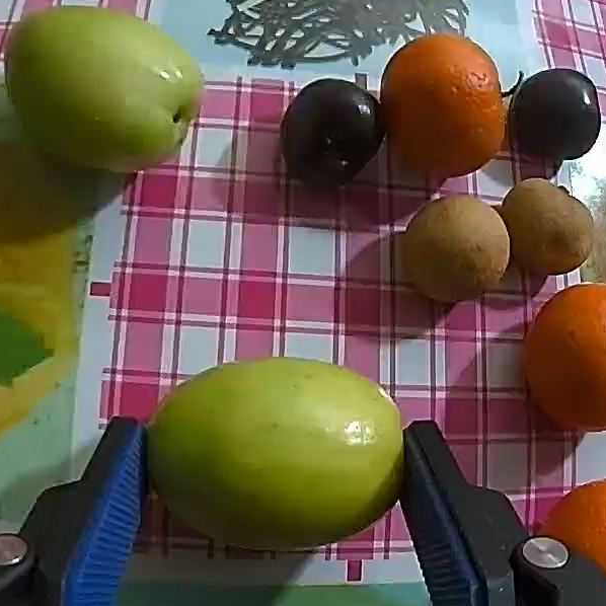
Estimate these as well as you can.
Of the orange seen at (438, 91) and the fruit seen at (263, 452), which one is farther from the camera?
The orange

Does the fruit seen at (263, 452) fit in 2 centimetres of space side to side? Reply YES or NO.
NO

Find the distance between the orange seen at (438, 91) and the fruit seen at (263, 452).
8.9 centimetres

